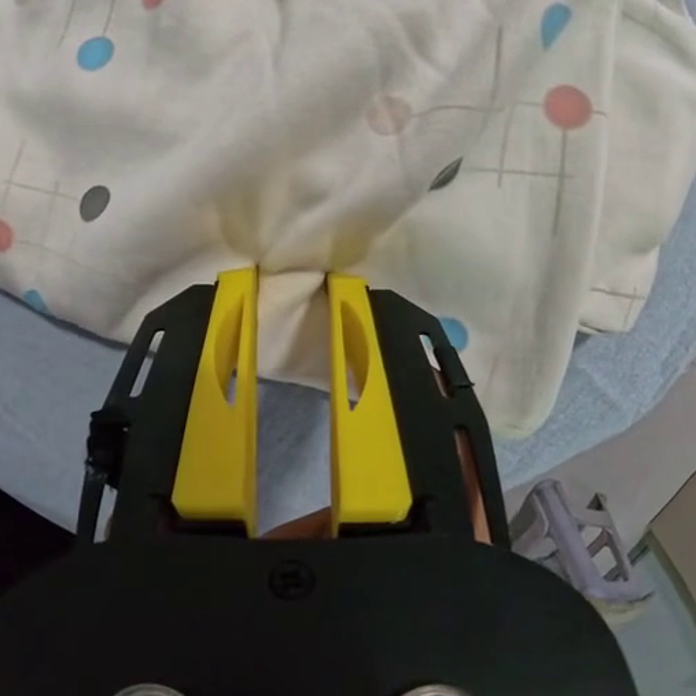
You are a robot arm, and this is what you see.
Question: In terms of distance from the camera, does the surface at column 264, row 490 exceed the surface at column 511, row 144? (yes/no)
Answer: yes

Question: I need to know: is the surface at column 380, row 450 over 0.17 meters from the camera? (yes/no)
Answer: no

Question: Quick one: depth of the surface at column 356, row 634?
Answer: 0.045 meters

Question: Could you tell me how far apart the surface at column 511, row 144 and the surface at column 640, row 253 really are?
Answer: 0.090 meters

Question: what's the real distance the surface at column 356, row 634 to the surface at column 264, row 490
Answer: 0.200 meters

